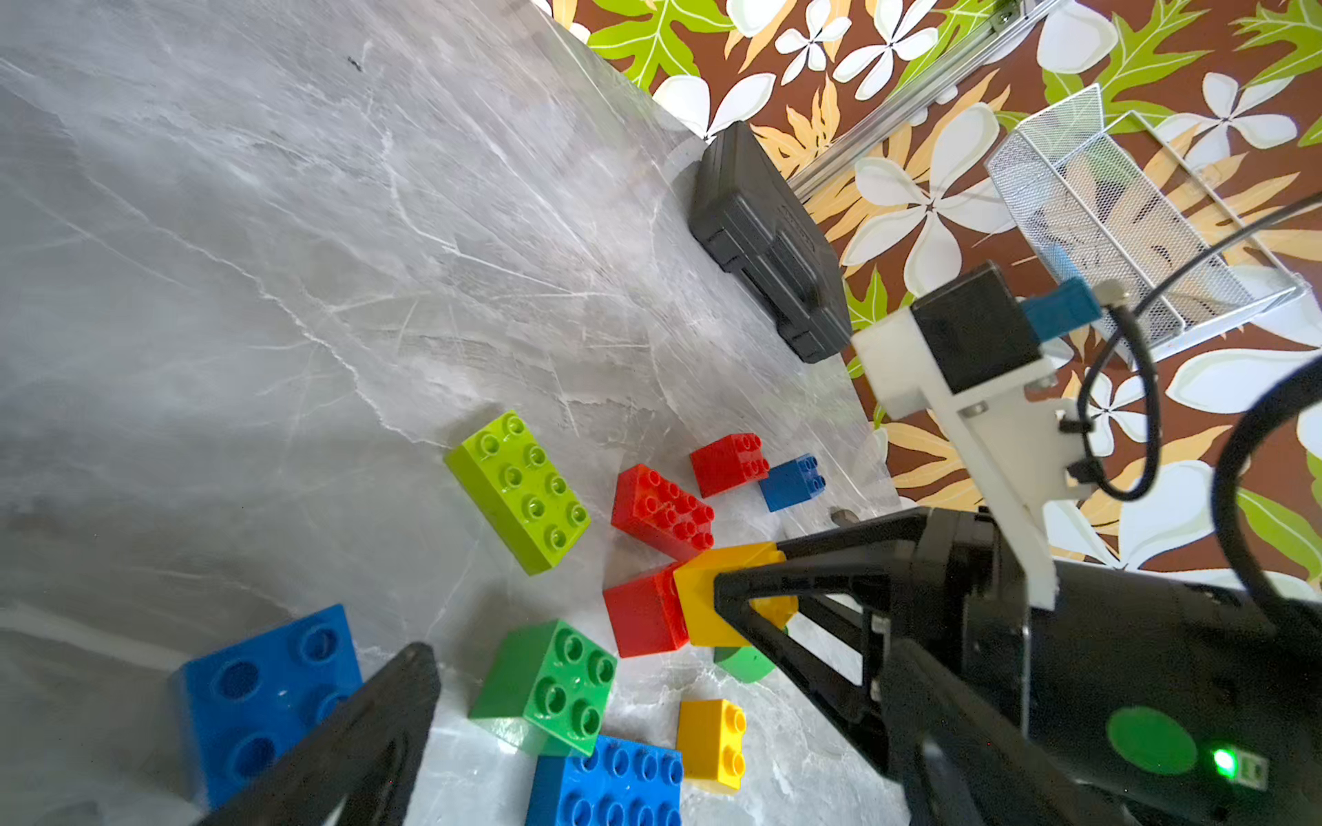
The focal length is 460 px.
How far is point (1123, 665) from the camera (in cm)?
11.9
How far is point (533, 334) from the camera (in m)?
0.269
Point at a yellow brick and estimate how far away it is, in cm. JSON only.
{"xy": [713, 724], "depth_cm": 22.6}
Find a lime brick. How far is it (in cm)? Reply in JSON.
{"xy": [507, 474], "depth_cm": 19.5}
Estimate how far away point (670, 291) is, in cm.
40.4
